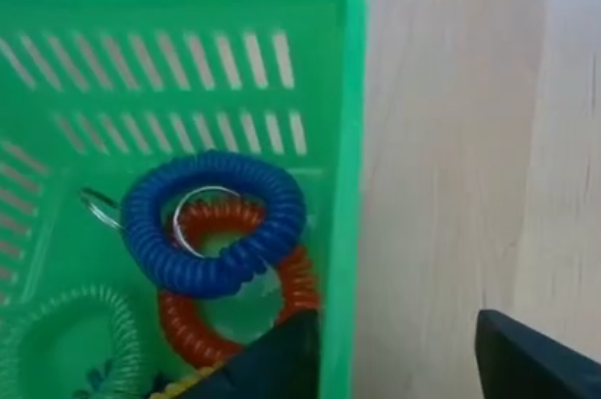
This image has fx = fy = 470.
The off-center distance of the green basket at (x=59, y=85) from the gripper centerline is 9 centimetres left.
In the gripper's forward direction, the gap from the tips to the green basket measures 4 centimetres.
